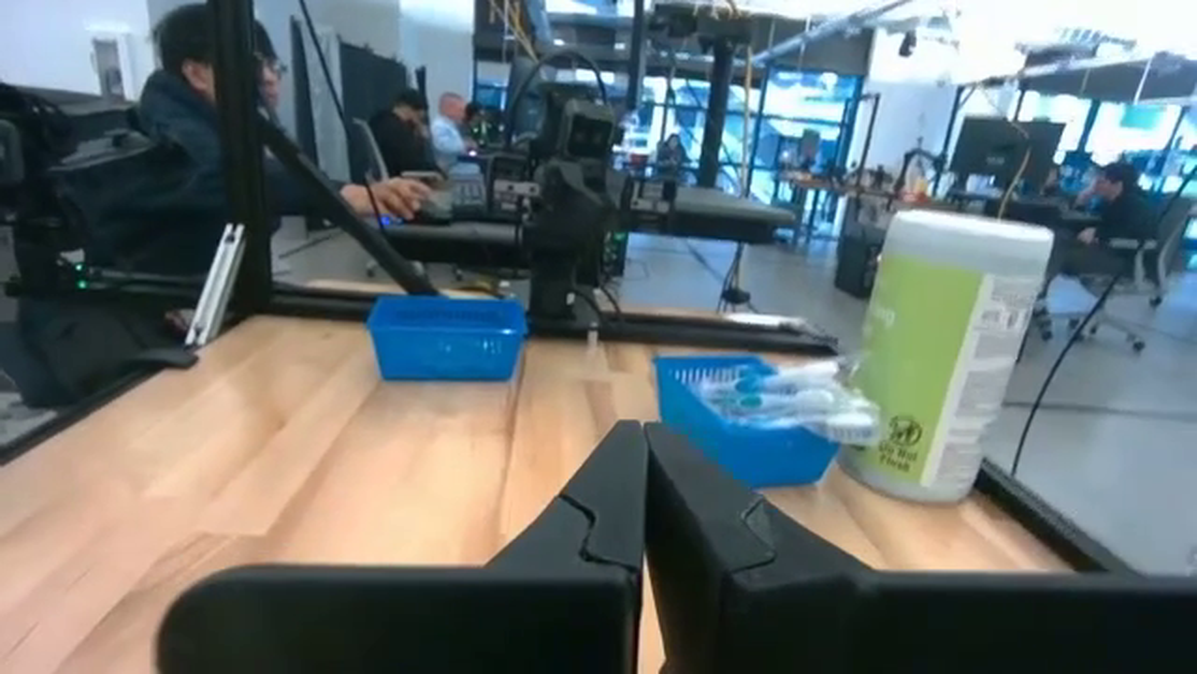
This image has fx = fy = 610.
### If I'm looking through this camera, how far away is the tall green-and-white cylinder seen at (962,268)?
41.3 centimetres

